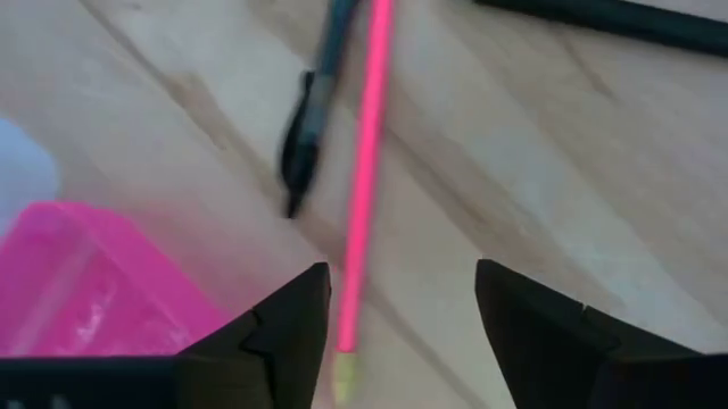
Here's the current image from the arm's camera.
Query: The supply box at column 79, row 283 — depth (centimeters)? Number only.
Result: 15.6
Query: For this image, determine the depth of the spot at column 283, row 258. (Unit: centimeters) Number only.
Result: 14.8
Query: Can you measure the supply box at column 79, row 283 to the spot at column 131, row 111 (centimeters)? Number only.
Result: 7.7
Query: From where the camera stands, is the spot at column 203, row 24 or the spot at column 83, row 300 closer?
Result: spot at column 203, row 24
